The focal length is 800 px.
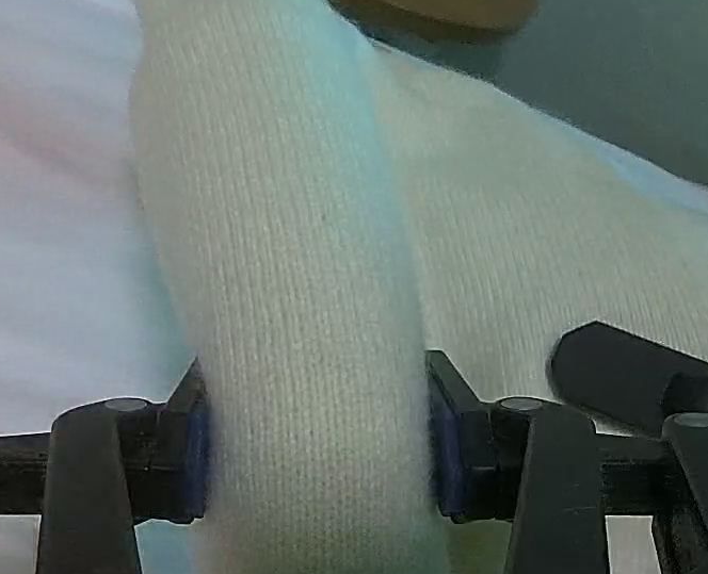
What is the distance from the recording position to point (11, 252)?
0.849ft

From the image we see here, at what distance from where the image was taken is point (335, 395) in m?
0.13

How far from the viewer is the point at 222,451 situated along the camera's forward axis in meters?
0.13

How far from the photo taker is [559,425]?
3.99 inches

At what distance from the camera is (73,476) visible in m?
0.09

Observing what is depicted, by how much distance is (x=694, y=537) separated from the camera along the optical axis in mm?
80

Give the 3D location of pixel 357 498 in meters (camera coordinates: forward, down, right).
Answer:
(0.124, 0.034, 0.001)

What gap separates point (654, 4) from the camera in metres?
1.19

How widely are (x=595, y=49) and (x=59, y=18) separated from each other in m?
1.09

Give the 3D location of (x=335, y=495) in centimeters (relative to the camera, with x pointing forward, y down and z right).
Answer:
(12.3, 3.3, -0.3)

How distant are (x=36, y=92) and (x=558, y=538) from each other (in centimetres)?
29.9

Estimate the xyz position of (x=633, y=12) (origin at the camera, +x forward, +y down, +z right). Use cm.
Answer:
(119.8, -44.0, 46.5)

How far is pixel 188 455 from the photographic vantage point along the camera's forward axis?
0.357ft

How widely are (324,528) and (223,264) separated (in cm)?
4.8

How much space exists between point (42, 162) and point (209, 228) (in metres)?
0.18

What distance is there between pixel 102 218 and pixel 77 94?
6.8cm

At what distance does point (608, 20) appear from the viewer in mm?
1204

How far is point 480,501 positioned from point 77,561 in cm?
6.3
